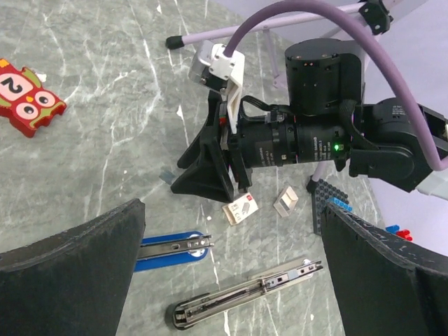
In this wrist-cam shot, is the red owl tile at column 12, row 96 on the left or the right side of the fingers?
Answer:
left
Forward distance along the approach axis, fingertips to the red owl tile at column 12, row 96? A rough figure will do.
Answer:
about 0.15 metres
